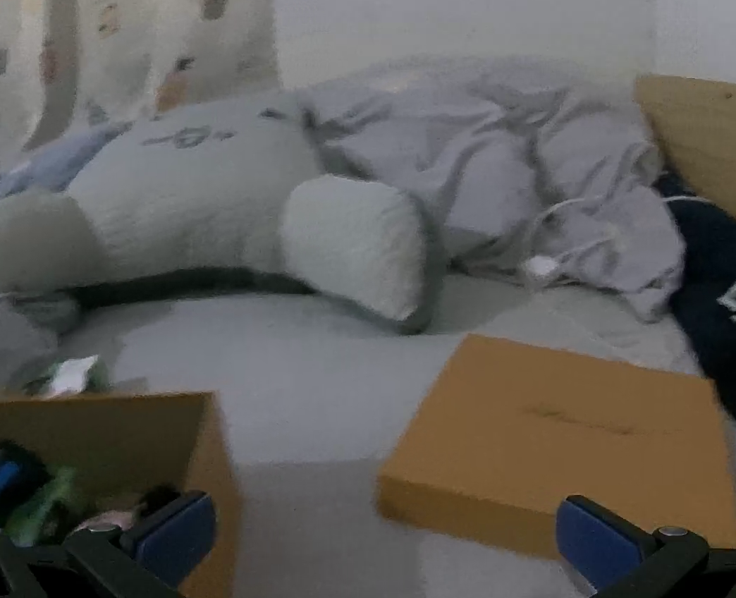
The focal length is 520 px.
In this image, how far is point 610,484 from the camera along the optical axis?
1.137 ft

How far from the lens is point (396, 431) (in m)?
0.493

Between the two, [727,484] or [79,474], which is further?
[79,474]

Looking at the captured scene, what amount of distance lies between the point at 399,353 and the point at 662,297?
40.8cm

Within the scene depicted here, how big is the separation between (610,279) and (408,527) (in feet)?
1.871

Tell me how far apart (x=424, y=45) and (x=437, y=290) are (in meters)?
0.890

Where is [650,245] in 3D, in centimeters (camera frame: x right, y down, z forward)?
(45.5, -9.9, 77.4)

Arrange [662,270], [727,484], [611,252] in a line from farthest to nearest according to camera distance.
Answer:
[611,252]
[662,270]
[727,484]

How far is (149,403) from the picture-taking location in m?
0.367

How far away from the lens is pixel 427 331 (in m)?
0.674

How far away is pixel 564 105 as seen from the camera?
3.438 ft

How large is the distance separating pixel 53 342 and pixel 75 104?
103.7 cm

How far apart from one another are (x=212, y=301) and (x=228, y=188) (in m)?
0.172

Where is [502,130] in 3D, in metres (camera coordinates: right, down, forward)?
(0.248, -0.322, 0.944)

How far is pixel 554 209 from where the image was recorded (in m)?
0.883

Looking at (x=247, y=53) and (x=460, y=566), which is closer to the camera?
(x=460, y=566)

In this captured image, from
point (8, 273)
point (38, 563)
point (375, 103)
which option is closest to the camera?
point (38, 563)

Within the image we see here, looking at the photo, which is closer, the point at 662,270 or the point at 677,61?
the point at 662,270

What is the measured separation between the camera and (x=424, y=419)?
1.425ft

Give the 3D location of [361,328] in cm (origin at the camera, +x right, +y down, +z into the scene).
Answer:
(-0.9, 3.8, 68.3)

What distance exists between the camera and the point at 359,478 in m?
0.434

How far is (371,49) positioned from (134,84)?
64.6cm

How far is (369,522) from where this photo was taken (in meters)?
0.386
